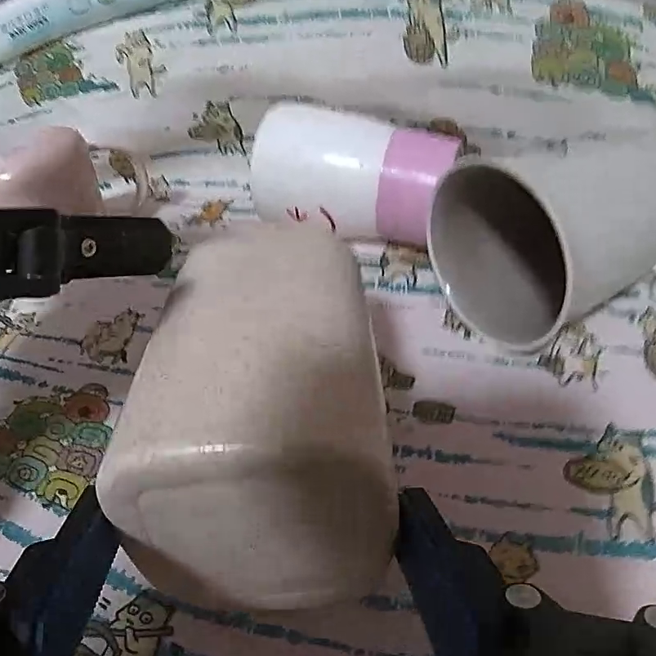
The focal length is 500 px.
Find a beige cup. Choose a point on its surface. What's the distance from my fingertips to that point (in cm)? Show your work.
Where the fingertips would meet: at (260, 502), depth ≈ 12.9 cm
Beige cup: at (248, 477), depth ≈ 9.5 cm
Ahead = object depth − fingertip depth = 9.5 − 12.9 = -3.4 cm
Right of the fingertips ≈ -0.3 cm
Down from the fingertips ≈ -1.5 cm
Distance = √(ahead² + right² + down²) = √((-3.4)² + (-0.3)² + (-1.5)²) = 3.7 cm
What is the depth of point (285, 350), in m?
0.12
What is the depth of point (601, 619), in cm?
6.8
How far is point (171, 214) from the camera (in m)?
0.35
